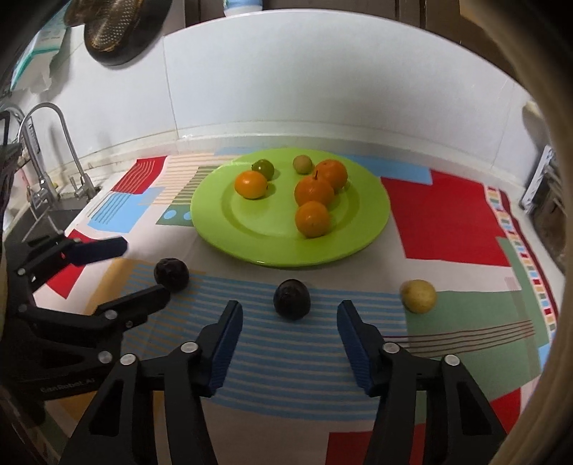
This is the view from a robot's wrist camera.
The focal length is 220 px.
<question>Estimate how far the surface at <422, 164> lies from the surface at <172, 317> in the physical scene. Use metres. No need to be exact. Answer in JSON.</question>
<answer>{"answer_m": 0.38}</answer>
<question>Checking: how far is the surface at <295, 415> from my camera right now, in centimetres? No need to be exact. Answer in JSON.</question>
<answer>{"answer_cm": 10}</answer>
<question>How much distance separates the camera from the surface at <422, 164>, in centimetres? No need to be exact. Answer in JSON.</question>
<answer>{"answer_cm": 29}</answer>
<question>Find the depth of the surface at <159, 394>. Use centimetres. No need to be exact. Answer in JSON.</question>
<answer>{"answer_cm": 11}</answer>
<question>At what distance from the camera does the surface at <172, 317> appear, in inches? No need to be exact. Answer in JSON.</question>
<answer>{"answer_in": 6}</answer>
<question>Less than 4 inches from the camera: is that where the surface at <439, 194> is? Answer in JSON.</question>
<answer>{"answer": false}</answer>
